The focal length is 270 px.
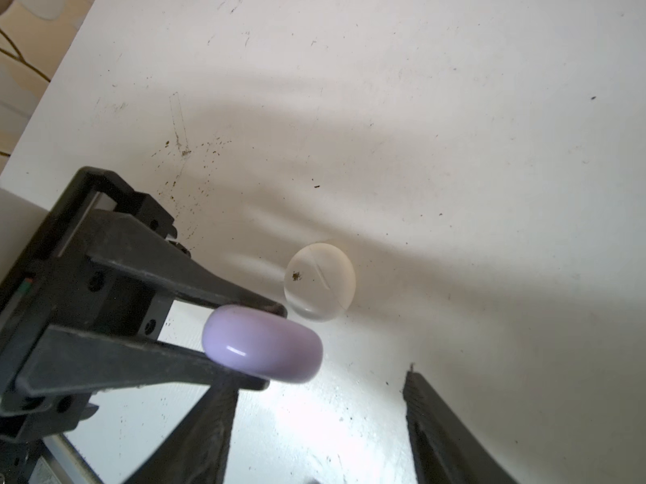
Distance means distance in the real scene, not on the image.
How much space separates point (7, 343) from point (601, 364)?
258 mm

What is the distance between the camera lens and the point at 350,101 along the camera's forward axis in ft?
0.74

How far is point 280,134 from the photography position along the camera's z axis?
0.781 ft

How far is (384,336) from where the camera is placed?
17.5 cm

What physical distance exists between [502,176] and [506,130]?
31 mm

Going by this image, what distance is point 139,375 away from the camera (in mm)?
105

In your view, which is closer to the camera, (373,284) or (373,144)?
(373,284)

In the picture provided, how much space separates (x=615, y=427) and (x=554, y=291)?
0.201ft

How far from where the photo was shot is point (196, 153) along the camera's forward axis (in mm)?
264

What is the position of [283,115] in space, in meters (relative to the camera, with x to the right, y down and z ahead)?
(-0.036, -0.106, 0.242)

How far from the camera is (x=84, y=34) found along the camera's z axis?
40.0 centimetres

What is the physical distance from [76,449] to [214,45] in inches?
15.25

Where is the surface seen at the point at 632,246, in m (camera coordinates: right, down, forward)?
(0.165, 0.002, 0.149)

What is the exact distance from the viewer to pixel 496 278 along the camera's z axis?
16.4 cm

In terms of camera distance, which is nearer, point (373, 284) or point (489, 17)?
point (373, 284)

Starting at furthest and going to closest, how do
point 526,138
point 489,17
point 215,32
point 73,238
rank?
1. point 215,32
2. point 489,17
3. point 526,138
4. point 73,238

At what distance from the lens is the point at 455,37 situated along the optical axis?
21.1 cm

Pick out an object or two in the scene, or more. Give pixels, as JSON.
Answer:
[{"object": "round white case", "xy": [319, 281]}]
